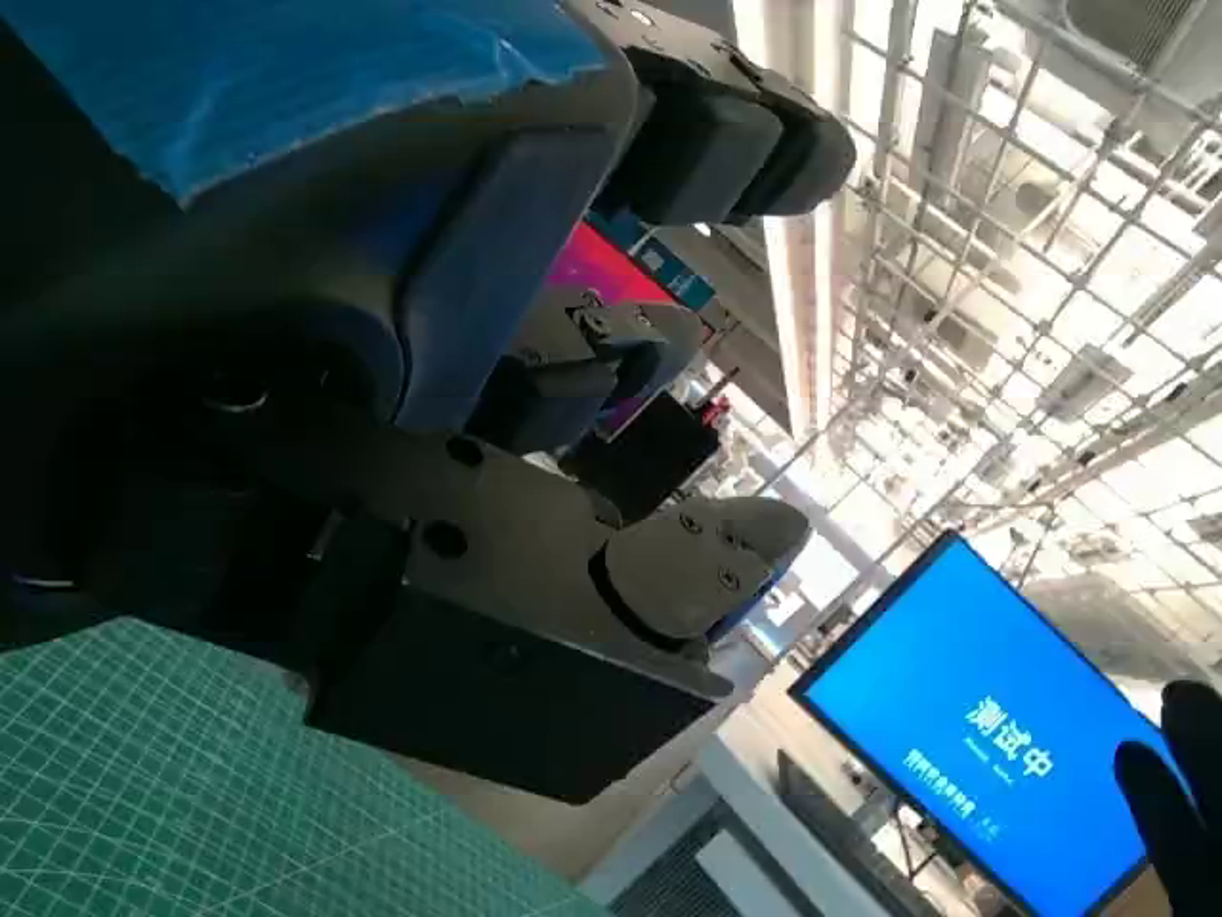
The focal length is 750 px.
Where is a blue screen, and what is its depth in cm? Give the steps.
Pixel: (993, 747)
Endpoints: (868, 610), (1137, 870)
Apparent size = √((1137 − 868)² + (870 − 610)²) = 374 px
Real size ≈ 48.8 cm
Distance = focal length × real size ÷ apparent size = 750 × 48.8 ÷ 374 = 97.9 cm
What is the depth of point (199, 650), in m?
0.395
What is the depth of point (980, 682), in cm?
105.2
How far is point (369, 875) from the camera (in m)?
0.366
